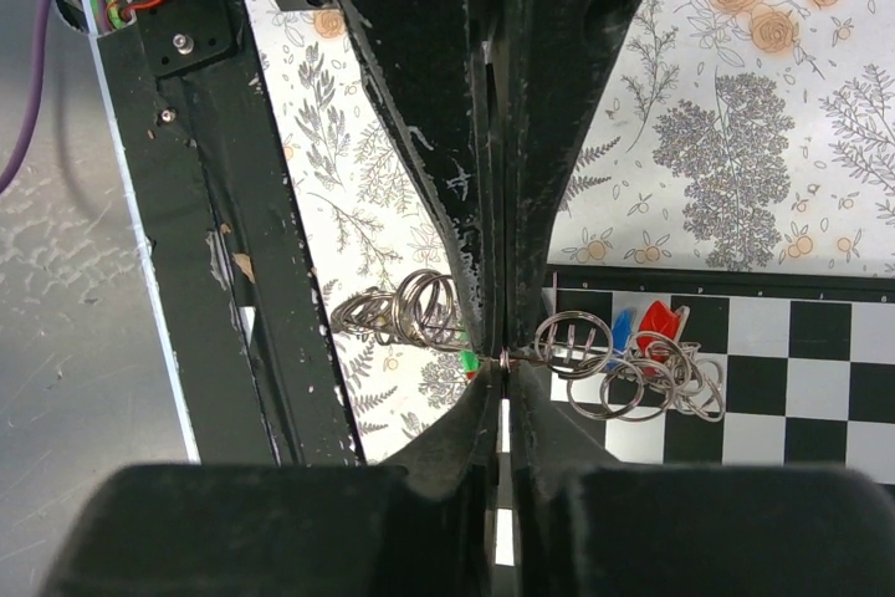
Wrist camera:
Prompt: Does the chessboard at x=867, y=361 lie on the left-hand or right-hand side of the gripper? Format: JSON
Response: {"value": "right"}

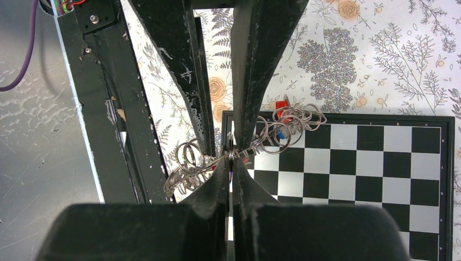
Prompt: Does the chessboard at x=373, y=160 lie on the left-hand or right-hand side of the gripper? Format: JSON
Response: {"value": "right"}

